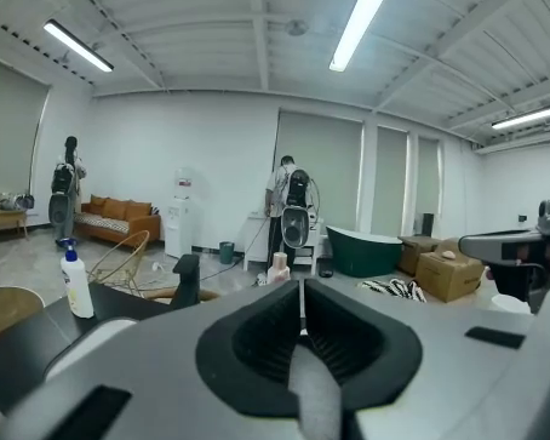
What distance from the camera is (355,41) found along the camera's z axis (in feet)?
3.344

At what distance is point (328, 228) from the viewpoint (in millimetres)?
2522

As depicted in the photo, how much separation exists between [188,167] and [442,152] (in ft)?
15.503

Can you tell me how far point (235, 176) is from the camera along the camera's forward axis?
109.12 inches

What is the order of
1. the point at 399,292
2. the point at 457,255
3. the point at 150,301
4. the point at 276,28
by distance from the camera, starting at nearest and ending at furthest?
the point at 150,301 < the point at 399,292 < the point at 276,28 < the point at 457,255

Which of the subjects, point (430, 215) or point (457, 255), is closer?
point (457, 255)

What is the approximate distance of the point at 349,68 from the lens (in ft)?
5.757

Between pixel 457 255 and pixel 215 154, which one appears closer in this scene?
pixel 457 255

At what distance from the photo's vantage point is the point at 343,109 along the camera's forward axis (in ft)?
8.497

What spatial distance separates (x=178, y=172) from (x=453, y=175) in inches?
199.90

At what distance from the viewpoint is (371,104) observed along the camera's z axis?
2.320m

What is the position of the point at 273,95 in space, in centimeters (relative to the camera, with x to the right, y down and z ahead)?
(-7.3, -203.3, 256.6)

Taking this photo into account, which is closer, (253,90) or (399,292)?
(399,292)

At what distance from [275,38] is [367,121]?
2.062 meters

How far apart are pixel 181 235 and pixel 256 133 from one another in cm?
189.5

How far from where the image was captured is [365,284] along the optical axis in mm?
1339

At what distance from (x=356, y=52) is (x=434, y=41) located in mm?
896

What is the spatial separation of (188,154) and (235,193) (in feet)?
3.315

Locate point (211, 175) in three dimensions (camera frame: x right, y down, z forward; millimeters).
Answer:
(-1010, -679, 2765)

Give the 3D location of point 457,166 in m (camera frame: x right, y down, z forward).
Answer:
(3.817, -0.963, 2.635)

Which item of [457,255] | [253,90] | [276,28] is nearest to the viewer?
[276,28]

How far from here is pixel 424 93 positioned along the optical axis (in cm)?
179.9

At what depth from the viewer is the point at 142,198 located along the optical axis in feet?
9.291
